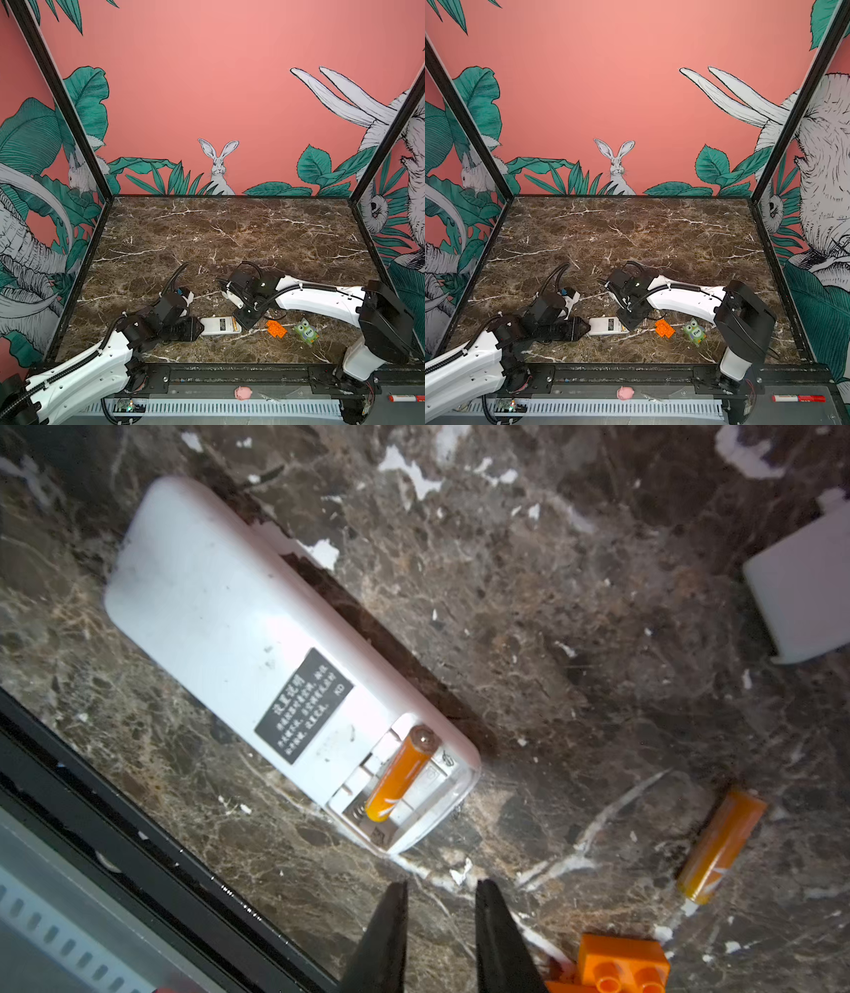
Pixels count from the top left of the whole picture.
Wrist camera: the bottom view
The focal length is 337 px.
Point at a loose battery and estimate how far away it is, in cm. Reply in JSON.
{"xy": [721, 845], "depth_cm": 11.6}
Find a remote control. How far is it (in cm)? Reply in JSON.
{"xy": [233, 625], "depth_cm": 10.5}
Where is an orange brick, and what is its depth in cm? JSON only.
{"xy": [623, 968], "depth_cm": 13.5}
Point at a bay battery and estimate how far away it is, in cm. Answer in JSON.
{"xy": [401, 778], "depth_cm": 10.9}
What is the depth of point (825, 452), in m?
0.090
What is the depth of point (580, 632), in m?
0.110
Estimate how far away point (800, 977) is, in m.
0.137
